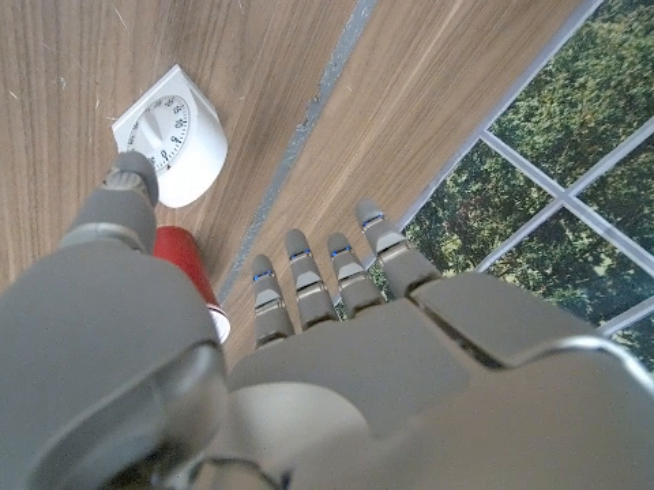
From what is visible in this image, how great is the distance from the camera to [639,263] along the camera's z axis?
376 millimetres

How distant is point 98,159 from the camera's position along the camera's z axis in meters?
0.259

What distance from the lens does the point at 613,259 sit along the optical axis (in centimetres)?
38.9

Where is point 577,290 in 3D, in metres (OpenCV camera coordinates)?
(0.298, 0.051, 0.407)

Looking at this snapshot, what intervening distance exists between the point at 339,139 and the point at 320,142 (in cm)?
2.6

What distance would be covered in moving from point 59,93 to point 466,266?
51.4 cm

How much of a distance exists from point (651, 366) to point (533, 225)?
0.176 m

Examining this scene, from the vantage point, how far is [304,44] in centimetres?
28.0

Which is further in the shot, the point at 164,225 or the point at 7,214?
the point at 164,225

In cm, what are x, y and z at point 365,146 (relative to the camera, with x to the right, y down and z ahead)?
(4.7, -11.6, 40.3)

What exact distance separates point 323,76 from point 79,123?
0.734 feet

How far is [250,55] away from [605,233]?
0.431m

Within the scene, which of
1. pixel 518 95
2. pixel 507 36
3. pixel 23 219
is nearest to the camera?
pixel 23 219

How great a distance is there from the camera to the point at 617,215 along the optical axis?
0.389 metres

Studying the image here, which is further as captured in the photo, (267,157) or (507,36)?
(507,36)

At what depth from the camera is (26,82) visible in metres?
0.201

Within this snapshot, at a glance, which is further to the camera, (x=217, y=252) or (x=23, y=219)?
(x=217, y=252)

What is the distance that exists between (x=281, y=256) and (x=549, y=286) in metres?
0.361

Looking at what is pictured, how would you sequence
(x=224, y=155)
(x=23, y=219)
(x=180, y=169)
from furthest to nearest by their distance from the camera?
(x=23, y=219) → (x=224, y=155) → (x=180, y=169)

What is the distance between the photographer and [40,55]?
0.643 feet

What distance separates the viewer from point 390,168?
0.454 m

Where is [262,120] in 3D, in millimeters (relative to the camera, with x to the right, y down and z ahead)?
(-68, -118, 310)

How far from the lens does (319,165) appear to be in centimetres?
38.9
